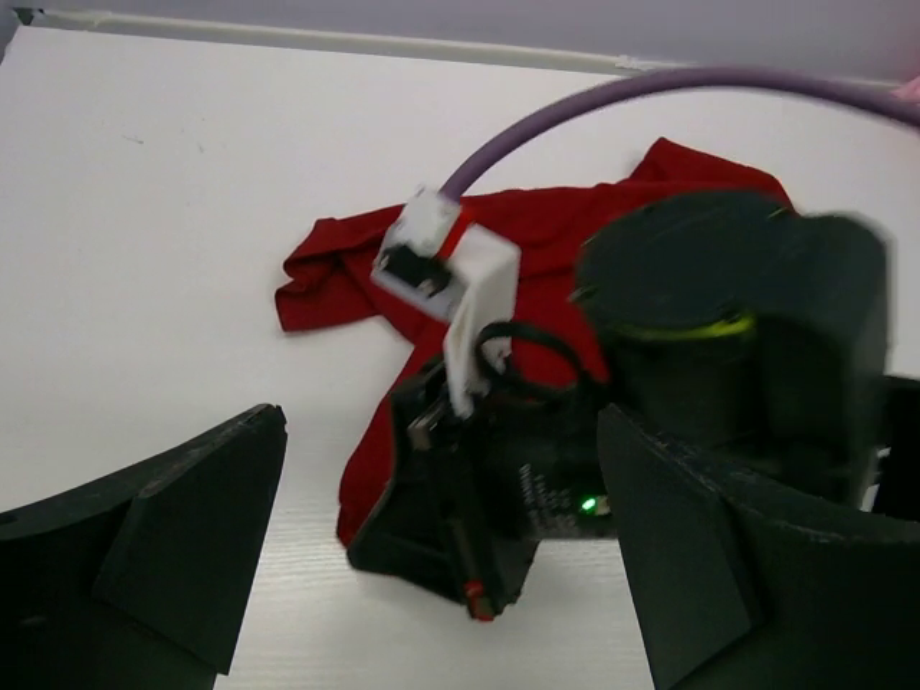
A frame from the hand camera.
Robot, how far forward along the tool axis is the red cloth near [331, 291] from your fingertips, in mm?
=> 224 millimeters
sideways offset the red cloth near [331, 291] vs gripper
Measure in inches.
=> Left 3.7 inches
